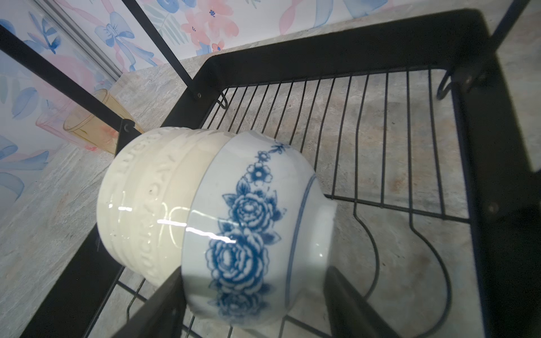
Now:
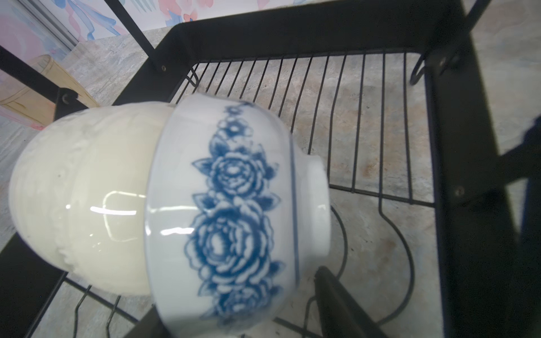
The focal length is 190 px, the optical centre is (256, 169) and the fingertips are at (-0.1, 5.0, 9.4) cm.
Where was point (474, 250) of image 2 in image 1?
[515, 268]
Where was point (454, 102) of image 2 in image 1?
[483, 118]
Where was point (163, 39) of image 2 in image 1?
[199, 70]
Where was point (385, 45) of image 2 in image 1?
[409, 63]
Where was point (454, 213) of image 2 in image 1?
[490, 229]
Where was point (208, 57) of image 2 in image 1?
[237, 82]
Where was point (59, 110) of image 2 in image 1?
[122, 138]
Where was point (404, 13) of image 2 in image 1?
[426, 34]
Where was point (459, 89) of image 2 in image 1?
[488, 106]
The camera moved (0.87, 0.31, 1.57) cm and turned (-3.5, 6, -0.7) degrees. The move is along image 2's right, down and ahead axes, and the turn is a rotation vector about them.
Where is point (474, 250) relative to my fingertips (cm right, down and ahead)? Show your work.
In image 1: (515, 268)
Lens distortion: small
Corrected for the turn = (515, 268) rotated by (3.5, -6, 0.7) degrees = (458, 246)
Shift in x = 458 - 474 = -16 px
Pixels from centre = 458 - 256 = 202 px
Depth = (focal length * move right - pixels from centre * move ahead) / shift = (190 * 0.87 - 202 * 1.57) / (-16) = (165.3 - 317.14) / (-16) = -151.84 / (-16) = 9.5 cm
Right of the camera ≈ 11.0 cm
Down from the camera ≈ 3.8 cm
From the fingertips = (right, down, depth) - fingertips = (11.0, 3.8, 9.5) - (-0.1, 5.0, 9.4) = (11.1, -1.2, 0.1) cm
Is that point where the fingertips would close? no
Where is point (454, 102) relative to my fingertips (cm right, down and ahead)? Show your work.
In image 1: (483, 118)
Lens distortion: small
Corrected for the turn = (483, 118) rotated by (3.5, -6, 0.7) degrees = (444, 114)
Shift in y = 114 - 102 = 12 px
Pixels from centre = 114 - 169 = -55 px
Depth = (focal length * move down - pixels from centre * move ahead) / shift = (190 * 0.31 - (-55) * 1.57) / 12 = (58.9 - (-86.35)) / 12 = 145.25 / 12 = 12.1 cm
Right of the camera ≈ 12.7 cm
Down from the camera ≈ -4.0 cm
From the fingertips = (right, down, depth) - fingertips = (12.7, -4.0, 12.1) - (-0.1, 5.0, 9.4) = (12.8, -9.0, 2.7) cm
Is that point where the fingertips would close? no
